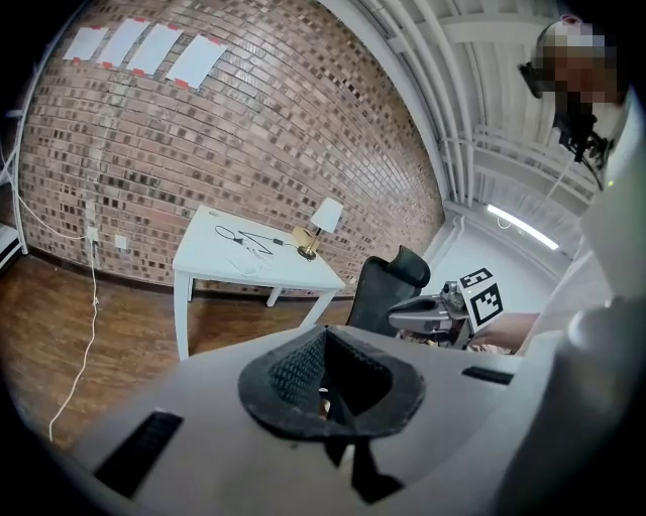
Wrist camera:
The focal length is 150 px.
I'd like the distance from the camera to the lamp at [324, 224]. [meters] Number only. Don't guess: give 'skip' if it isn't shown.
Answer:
0.86
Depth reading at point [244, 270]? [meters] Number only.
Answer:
0.50
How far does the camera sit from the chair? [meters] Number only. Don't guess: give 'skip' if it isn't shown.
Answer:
0.77
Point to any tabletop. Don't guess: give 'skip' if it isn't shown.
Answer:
[207, 267]
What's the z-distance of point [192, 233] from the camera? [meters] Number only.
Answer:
0.50
